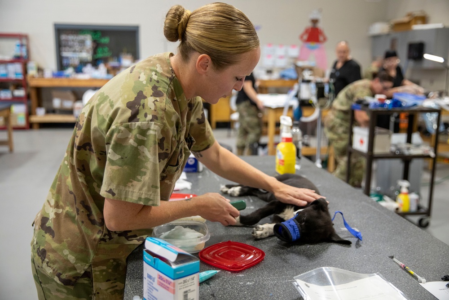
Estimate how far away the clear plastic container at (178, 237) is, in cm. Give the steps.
Opposite edges: (154, 227), (202, 249)
Physical size ≈ 15.1 cm
Size in the image = √((202 - 154)² + (249 - 227)²) = 53 px
Focal length ≈ 390 px
Depth = focal length · physical size / size in the image = 390 · 15.1 / 53 = 111.1 cm
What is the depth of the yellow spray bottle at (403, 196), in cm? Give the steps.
Opposite edges: (402, 179), (402, 212)
Physical size ≈ 25.3 cm
Size in the image = 212 - 179 = 33 px
Depth = focal length · physical size / size in the image = 390 · 25.3 / 33 = 299.0 cm
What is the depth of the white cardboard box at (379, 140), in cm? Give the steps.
Opposite edges: (352, 139), (390, 139)
Physical size ≈ 29.3 cm
Size in the image = 390 - 352 = 38 px
Depth = focal length · physical size / size in the image = 390 · 29.3 / 38 = 300.7 cm
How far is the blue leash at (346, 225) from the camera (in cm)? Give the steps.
Opposite edges: (333, 216), (362, 236)
Physical size ≈ 11.0 cm
Size in the image = √((362 - 333)² + (236 - 216)²) = 35 px
Depth = focal length · physical size / size in the image = 390 · 11.0 / 35 = 122.6 cm
